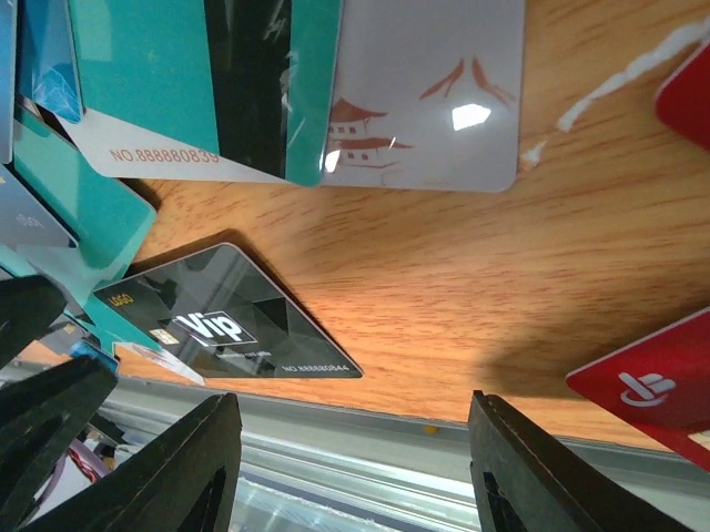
Q1. Estimate the distance that separates the point at (464, 204) and the tabletop near (467, 277). [centimeters] Reply in plain English.
A1. A straight line from the point at (464, 204) to the tabletop near (467, 277) would be 1.6 centimetres long.

Q2. I'd like the distance from the camera to the rail near (365, 438). [centimeters] Reply in plain English.
A2. The depth of the rail near (365, 438) is 17.4 centimetres.

Q3. How much distance lies between the point at (521, 330) and the rail near (365, 438), point to point? [centimeters] Reply in plain English.
A3. Taking depth into account, the point at (521, 330) and the rail near (365, 438) are 11.2 centimetres apart.

Q4. Give the depth of the tabletop near (467, 277) relative to the camera. [centimeters] Reply in plain English.
A4. The photo places the tabletop near (467, 277) at a depth of 7.8 centimetres.

